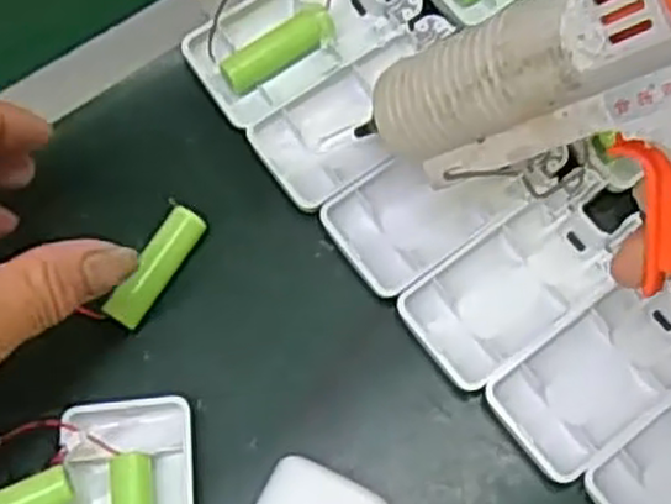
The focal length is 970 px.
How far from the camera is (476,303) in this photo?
14.35 inches

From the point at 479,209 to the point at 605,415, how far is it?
0.302 ft

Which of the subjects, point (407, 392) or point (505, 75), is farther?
point (407, 392)

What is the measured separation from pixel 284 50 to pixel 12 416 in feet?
0.572

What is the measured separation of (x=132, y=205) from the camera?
39.0 cm

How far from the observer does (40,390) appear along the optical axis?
36.3cm

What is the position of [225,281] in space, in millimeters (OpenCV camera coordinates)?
(-42, 11, 380)

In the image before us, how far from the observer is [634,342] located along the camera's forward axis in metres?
0.356

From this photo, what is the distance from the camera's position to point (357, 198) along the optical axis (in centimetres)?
37.6

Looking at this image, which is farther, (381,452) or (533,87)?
(381,452)

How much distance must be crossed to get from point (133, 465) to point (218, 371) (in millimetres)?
46

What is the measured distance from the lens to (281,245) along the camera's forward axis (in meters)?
0.381

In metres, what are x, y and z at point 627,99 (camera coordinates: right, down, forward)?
(0.086, -0.045, 0.280)

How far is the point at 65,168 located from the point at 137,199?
0.032 m

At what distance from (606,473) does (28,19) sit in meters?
0.313

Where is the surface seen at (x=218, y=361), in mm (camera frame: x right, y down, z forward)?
(-44, 41, 370)

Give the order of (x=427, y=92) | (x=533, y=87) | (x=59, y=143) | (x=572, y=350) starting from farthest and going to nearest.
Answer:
(x=59, y=143), (x=572, y=350), (x=427, y=92), (x=533, y=87)

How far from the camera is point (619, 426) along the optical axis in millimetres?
337

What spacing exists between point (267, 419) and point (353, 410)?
3.2cm

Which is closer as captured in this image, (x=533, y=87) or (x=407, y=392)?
(x=533, y=87)

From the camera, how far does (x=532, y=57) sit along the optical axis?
28.8 cm

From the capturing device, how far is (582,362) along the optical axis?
354 millimetres

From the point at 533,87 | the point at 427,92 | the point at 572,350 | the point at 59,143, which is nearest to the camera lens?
the point at 533,87
